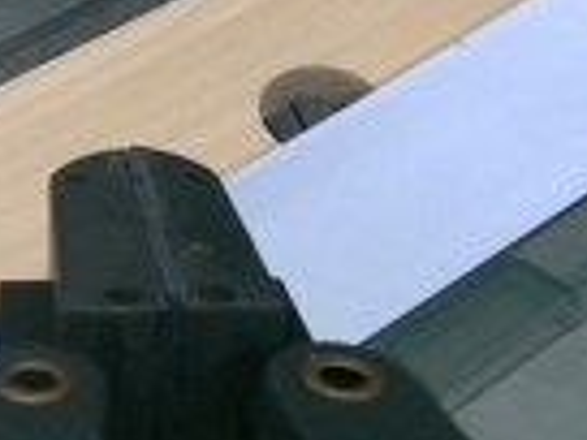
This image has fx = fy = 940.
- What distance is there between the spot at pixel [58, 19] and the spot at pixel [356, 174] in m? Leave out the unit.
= 1.081
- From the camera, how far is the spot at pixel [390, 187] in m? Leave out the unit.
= 0.328
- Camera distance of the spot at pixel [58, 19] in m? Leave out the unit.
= 1.313
